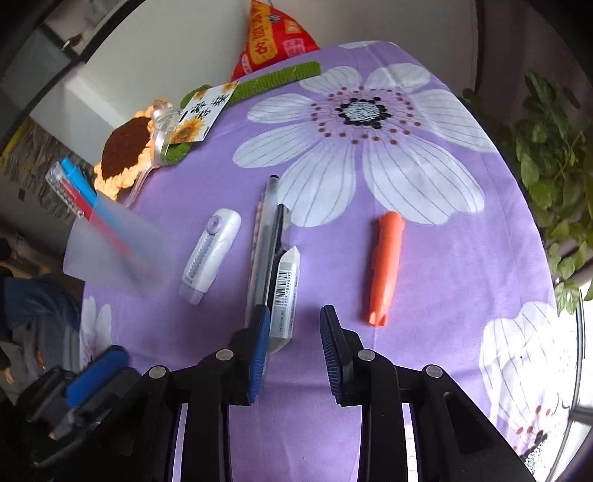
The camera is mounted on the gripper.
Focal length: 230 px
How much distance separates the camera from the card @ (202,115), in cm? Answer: 23.7 cm
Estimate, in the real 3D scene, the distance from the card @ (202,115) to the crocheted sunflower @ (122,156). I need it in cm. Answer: 14.5 cm
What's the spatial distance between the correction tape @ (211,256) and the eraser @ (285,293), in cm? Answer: 6.7 cm
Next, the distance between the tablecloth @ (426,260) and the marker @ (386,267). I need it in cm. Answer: 2.8 cm
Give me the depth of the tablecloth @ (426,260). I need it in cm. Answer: 12.0 cm
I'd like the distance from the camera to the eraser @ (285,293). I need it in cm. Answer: 13.1 cm
